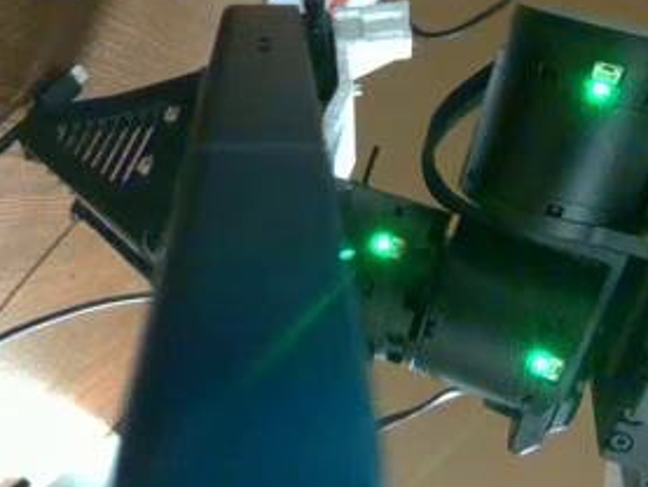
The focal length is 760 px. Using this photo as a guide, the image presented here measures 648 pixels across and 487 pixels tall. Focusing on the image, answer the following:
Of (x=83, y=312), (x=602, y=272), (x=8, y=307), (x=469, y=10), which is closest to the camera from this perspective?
(x=602, y=272)

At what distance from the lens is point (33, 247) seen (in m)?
0.369

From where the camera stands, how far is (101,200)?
257 mm

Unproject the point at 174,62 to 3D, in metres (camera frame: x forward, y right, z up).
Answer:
(0.408, -0.081, 0.097)

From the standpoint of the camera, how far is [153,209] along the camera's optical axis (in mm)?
249

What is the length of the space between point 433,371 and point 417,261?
0.128 feet

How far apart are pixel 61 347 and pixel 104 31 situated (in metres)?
0.266

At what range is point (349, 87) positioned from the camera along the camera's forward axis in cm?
30.5

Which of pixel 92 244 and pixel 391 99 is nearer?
pixel 92 244

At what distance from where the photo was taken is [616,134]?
21.7 cm

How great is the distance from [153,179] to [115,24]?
3.99 inches

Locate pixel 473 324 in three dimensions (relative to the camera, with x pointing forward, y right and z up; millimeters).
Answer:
(245, 47, -26)

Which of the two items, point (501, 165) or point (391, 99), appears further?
point (391, 99)

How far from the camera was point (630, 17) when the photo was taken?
86.4cm

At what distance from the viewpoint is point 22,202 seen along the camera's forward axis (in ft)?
1.078

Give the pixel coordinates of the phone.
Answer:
(251, 324)

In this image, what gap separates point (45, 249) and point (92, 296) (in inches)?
5.22

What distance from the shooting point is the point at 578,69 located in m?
0.214
